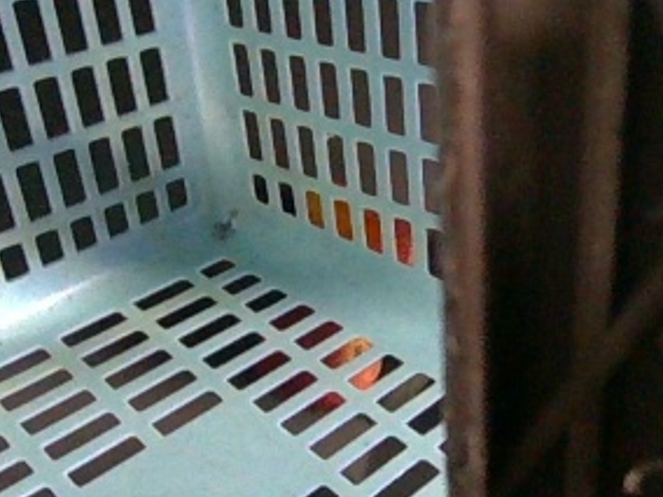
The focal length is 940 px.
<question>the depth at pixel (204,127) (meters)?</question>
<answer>~0.36 m</answer>
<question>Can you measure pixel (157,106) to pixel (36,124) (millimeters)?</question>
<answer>~43 mm</answer>
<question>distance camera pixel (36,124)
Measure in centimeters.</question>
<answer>~32 cm</answer>
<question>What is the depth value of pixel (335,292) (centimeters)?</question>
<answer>~34 cm</answer>
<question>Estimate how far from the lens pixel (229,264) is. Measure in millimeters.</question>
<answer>~366 mm</answer>
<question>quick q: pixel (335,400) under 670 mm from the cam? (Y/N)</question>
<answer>Y</answer>
